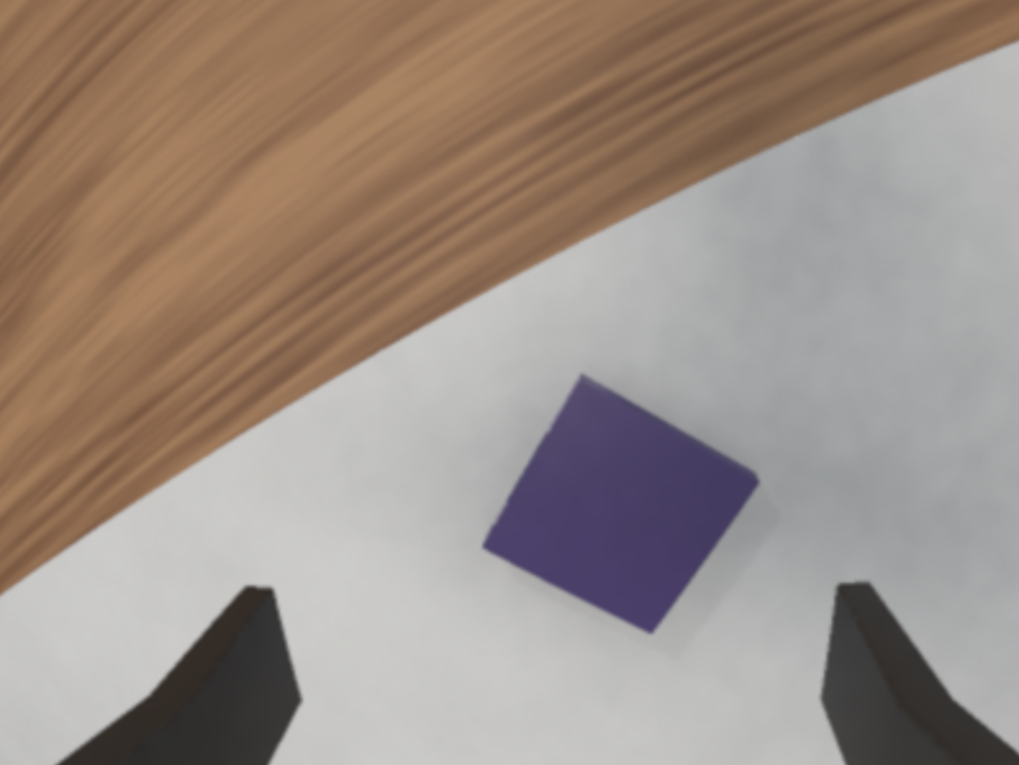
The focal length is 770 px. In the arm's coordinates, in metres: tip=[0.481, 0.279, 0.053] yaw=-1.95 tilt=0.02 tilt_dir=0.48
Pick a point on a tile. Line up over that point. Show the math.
Tile: at (619, 507)
Spot straight below the gripper: (578, 454)
Offset right in the image ≈ 0.011 m
Offset up in the image ≈ -0.016 m
Image right, in the arm's axes = (cos(yaw), sin(yaw)) = (cos(-1.95), sin(-1.95)) = (-0.370, -0.929)
Image up, in the arm's axes = (-sin(yaw), cos(yaw)) = (0.929, -0.370)
Move = offset right × image right + offset up × image up = 0.011 × (-0.370, -0.929) + (-0.016) × (0.929, -0.370) = (-0.019, -0.004) m
New position = tip + move = (0.481, 0.279) + (-0.019, -0.004) = (0.462, 0.275) m
Distance to move = √((-0.019)² + (-0.004)²) = 0.019 m
Lined up before the move (within 0.02 m)? 0.019 < 0.02, so yes
